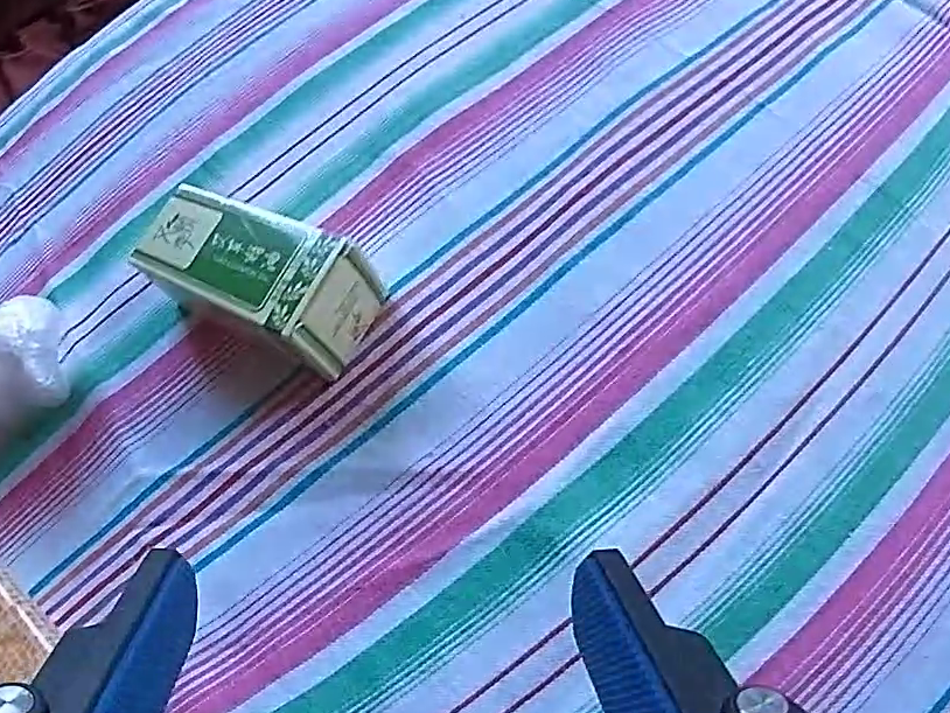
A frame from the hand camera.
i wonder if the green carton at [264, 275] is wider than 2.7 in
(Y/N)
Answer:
N
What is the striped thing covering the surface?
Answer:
It is a cloth with pink, green, blue and white stripes.
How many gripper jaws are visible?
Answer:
Two jaws
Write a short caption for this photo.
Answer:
A small box lies on a colourful striped cloth in front of an open gripper.
